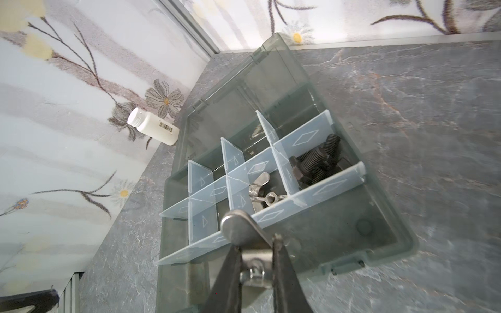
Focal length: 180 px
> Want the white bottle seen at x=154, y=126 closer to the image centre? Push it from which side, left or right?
left
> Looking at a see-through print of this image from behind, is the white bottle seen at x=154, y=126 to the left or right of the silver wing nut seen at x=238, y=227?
right
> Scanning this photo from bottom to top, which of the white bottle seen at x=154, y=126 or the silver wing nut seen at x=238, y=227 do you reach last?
the white bottle
